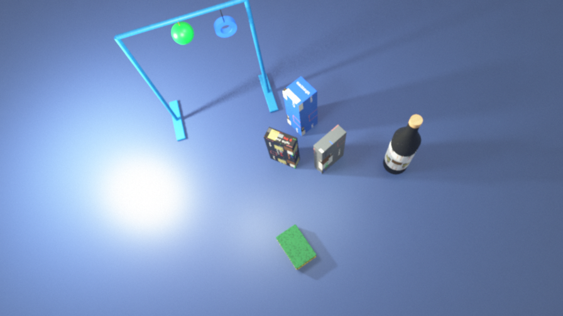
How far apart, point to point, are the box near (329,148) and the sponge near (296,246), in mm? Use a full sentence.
Measured point to point, the box near (329,148) and the sponge near (296,246) are 304 millimeters apart.
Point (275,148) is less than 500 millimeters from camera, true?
No.
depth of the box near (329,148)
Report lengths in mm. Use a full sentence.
The box near (329,148) lies at roughly 1108 millimeters from the camera.
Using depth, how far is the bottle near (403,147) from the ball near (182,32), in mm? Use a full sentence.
The ball near (182,32) lies at a distance from the bottle near (403,147) of about 652 millimeters.
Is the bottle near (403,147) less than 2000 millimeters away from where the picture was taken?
Yes.
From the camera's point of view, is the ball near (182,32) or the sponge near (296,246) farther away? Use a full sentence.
For the sponge near (296,246) versus the ball near (182,32), the deeper object is the sponge.
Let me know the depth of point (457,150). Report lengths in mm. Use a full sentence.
From where the picture was taken, point (457,150) is about 1240 millimeters away.
